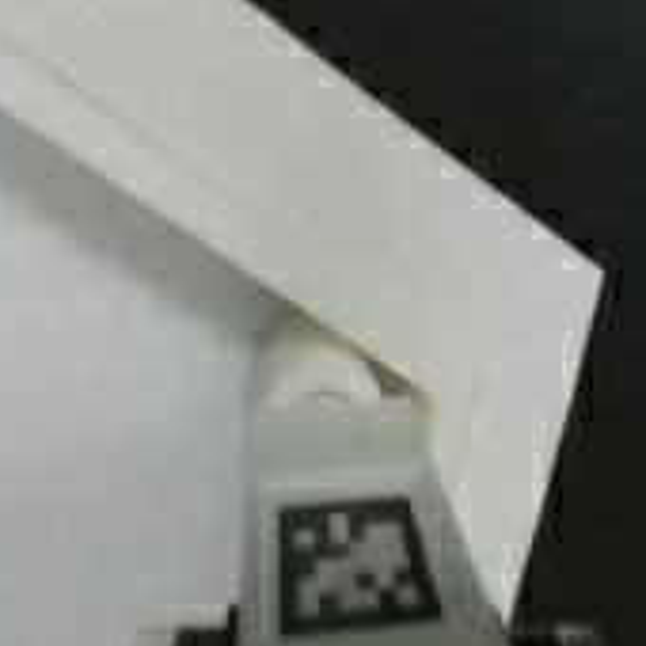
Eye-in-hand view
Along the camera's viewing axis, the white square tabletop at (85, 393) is 15 cm out.
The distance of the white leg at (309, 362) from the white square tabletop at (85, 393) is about 6 cm.
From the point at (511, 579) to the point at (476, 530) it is 1 cm.
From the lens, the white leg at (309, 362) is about 13 cm away.
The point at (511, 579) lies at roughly 13 cm from the camera.
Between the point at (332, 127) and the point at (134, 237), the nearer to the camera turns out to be the point at (332, 127).
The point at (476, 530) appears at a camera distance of 13 cm.
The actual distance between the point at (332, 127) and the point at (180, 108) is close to 3 cm.
